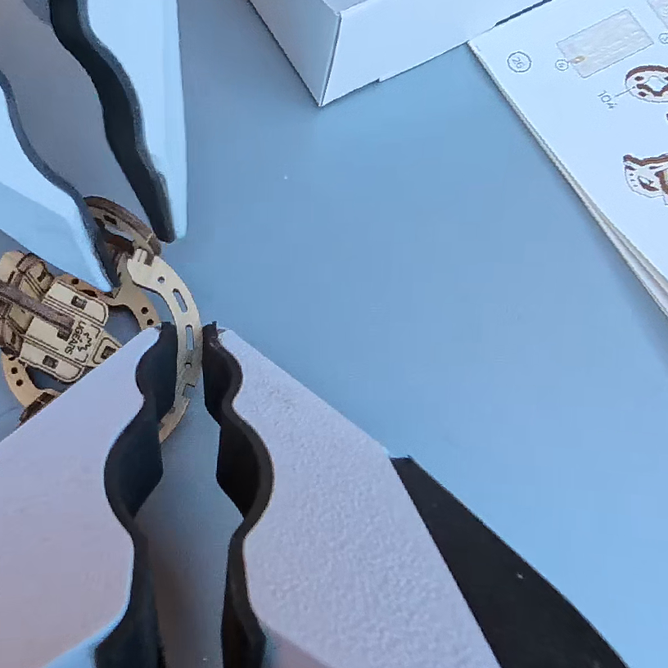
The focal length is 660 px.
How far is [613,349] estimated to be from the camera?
184 mm

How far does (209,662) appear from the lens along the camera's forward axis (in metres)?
0.142

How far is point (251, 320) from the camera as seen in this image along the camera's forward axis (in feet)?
0.559

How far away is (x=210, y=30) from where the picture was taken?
0.643 ft

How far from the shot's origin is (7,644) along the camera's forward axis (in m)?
0.061

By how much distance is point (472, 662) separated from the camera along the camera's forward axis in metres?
0.069

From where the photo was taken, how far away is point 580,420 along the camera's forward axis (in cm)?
17.6

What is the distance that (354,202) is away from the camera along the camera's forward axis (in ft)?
0.609
